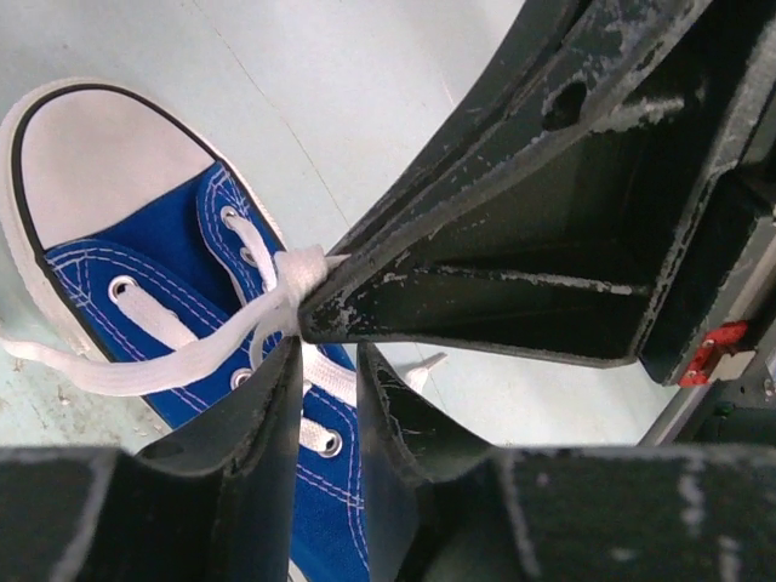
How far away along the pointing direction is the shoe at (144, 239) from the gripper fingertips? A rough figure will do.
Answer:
Approximately 4cm.
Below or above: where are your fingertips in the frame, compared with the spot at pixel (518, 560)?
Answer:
Above.
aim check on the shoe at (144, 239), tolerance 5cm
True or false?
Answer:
false
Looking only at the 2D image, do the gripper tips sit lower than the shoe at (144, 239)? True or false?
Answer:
True.
